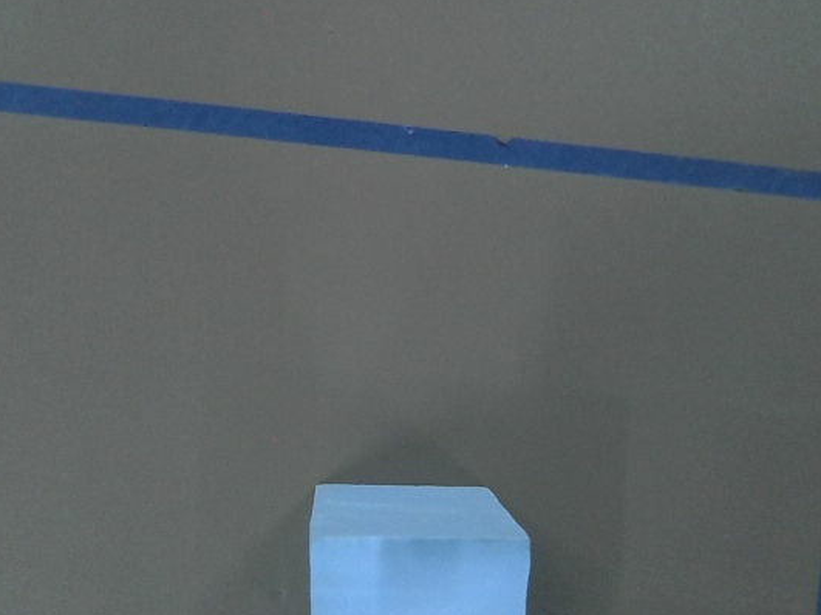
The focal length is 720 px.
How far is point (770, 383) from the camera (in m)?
0.24
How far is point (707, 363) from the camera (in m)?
0.24
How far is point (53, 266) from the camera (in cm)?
23.1
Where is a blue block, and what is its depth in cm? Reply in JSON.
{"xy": [419, 567], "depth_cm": 17.2}
